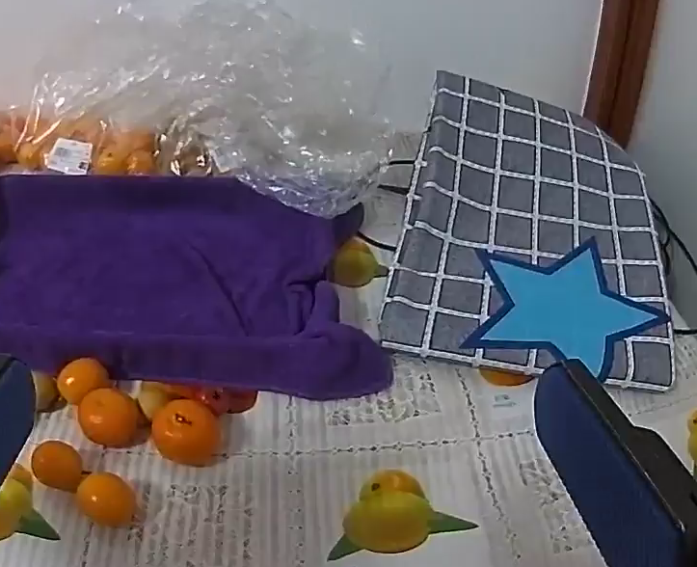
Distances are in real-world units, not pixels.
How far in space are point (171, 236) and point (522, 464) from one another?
1.156ft

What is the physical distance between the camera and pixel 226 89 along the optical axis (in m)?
0.57

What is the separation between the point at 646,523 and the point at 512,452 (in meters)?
0.33

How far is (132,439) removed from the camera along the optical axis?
367 millimetres

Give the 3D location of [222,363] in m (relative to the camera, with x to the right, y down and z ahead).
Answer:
(-0.085, 0.056, 0.399)

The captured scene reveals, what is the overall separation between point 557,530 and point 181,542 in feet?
0.74

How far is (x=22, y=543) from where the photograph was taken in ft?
0.97

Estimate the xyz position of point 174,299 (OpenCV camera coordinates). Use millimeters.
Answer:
(-138, 15, 462)

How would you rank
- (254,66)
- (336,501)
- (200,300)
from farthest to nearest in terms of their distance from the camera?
(254,66)
(200,300)
(336,501)

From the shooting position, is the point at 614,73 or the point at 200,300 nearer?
the point at 200,300

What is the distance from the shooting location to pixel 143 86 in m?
0.59

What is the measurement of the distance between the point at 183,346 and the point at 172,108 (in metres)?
0.32

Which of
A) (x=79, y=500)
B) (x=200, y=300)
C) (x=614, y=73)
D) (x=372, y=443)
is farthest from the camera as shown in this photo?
(x=614, y=73)

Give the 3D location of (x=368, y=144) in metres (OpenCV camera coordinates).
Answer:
(0.019, -0.127, 0.534)

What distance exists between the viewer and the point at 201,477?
354mm

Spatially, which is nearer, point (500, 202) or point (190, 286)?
point (190, 286)

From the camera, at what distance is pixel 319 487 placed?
1.170ft

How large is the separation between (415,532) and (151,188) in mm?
386

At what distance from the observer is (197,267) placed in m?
0.49

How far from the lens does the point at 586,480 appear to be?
0.09 m

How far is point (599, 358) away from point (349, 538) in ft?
0.73

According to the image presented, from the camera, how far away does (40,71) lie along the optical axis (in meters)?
0.57
